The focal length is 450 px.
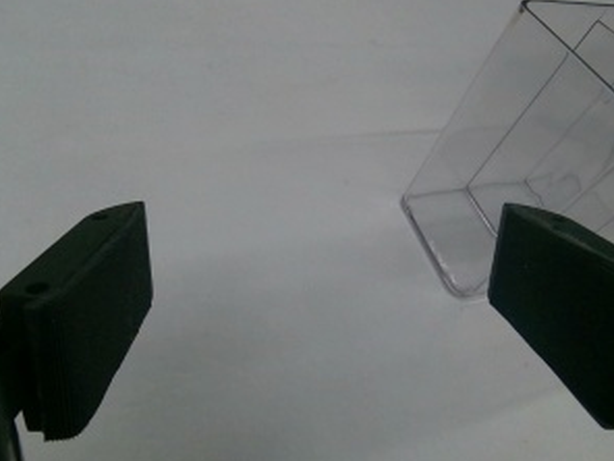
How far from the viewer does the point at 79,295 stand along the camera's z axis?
0.229 feet

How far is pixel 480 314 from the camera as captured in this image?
20.1 centimetres

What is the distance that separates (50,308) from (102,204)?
0.430 ft

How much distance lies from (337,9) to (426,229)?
20.1cm

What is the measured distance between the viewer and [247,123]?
234 mm

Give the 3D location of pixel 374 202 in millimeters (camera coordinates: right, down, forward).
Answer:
(33, -14, 224)

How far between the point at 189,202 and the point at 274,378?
8.4 cm

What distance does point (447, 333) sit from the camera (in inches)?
7.50

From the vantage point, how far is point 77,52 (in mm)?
234

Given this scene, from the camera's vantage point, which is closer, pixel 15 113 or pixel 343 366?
pixel 343 366

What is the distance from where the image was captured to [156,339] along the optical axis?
0.16 m

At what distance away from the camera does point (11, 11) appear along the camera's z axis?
241 millimetres

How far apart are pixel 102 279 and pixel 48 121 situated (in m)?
0.16

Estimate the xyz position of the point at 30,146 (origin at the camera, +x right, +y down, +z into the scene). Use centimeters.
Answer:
(-12.2, -3.7, 19.1)

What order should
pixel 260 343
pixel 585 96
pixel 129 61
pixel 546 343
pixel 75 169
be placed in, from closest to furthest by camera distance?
pixel 546 343, pixel 585 96, pixel 260 343, pixel 75 169, pixel 129 61

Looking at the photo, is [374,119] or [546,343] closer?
[546,343]

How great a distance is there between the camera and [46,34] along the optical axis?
0.24 m

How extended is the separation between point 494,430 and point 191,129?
18.6 centimetres

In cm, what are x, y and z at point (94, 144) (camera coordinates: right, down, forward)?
(-9.7, -3.9, 20.1)

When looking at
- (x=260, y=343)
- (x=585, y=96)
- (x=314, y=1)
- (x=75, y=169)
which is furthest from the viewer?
(x=314, y=1)

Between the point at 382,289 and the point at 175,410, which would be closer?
the point at 175,410

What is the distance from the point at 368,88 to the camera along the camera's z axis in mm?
280

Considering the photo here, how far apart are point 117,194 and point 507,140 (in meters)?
0.16
